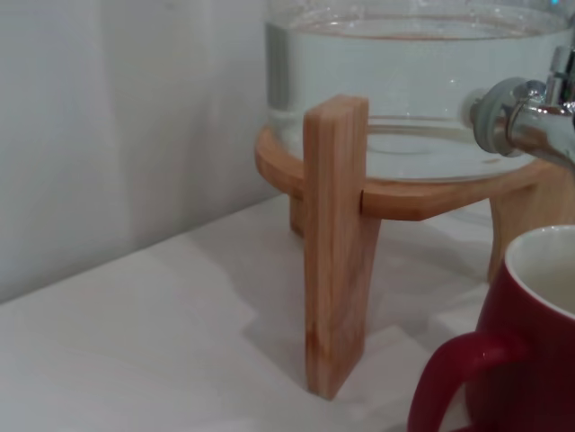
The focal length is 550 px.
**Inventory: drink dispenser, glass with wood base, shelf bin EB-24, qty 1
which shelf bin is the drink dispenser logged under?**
Bin EB-24

**The point at (196,166) is how far from the camera?**
Around 42.0 centimeters

**How much distance lies between the point at (196,166) and the faucet located at (530,118), point to point?**
Around 26.0 centimeters

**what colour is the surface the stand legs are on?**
White

**What distance is the point at (235,32) from the camera at?**
Around 39.8 centimeters

**Depth estimate for the faucet located at (530,118), please.**
Around 21.7 centimeters

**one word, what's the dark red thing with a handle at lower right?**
Mug

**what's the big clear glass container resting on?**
The glass container is resting on a wooden stand.

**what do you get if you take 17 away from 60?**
Taking 17 from 60 leaves 43.

